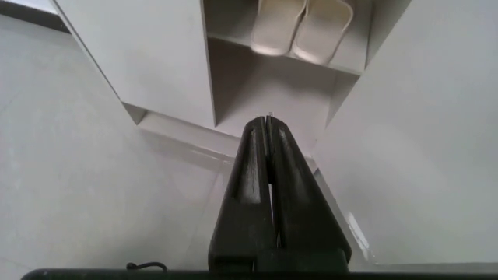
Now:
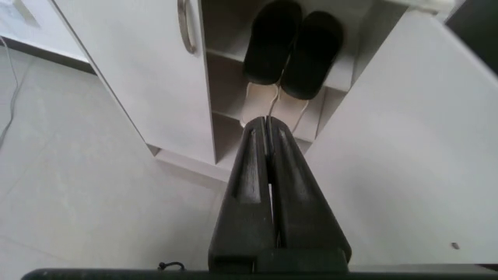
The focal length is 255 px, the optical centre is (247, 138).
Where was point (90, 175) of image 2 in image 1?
[55, 149]
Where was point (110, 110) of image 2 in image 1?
[84, 73]
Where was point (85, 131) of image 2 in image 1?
[53, 98]
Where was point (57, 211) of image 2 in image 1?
[9, 194]
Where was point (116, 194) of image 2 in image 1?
[86, 172]
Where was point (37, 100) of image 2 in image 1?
out of view
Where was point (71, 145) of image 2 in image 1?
[34, 114]
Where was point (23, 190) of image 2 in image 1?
out of view
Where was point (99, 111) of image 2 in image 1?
[72, 75]
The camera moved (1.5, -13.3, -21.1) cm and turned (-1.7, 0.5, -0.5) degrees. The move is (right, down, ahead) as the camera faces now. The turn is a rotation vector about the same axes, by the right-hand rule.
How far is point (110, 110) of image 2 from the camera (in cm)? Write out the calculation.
Same point in image 1: (84, 73)
Lens distortion: small
With the camera's turn undone = (84, 73) rotated by (1.7, -0.5, 0.5) degrees = (80, 63)
Disparity in y = 63 - 110 = -47 px
Pixels from centre = 63 - 138 = -75 px
Depth = (focal length * move down - pixels from centre * move ahead) / disparity = (255 * (-13.3) - (-75) * (-21.1)) / (-47) = (-3391.5 - 1582.5) / (-47) = -4974 / (-47) = 105.8 cm
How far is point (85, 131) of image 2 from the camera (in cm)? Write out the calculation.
Same point in image 1: (53, 98)
Lens distortion: small
With the camera's turn undone = (53, 98) rotated by (1.7, -0.5, 0.5) degrees = (49, 88)
Disparity in y = 88 - 131 = -43 px
Pixels from centre = 88 - 138 = -50 px
Depth = (focal length * move down - pixels from centre * move ahead) / disparity = (255 * (-13.3) - (-50) * (-21.1)) / (-43) = (-3391.5 - 1055) / (-43) = -4446.5 / (-43) = 103.4 cm
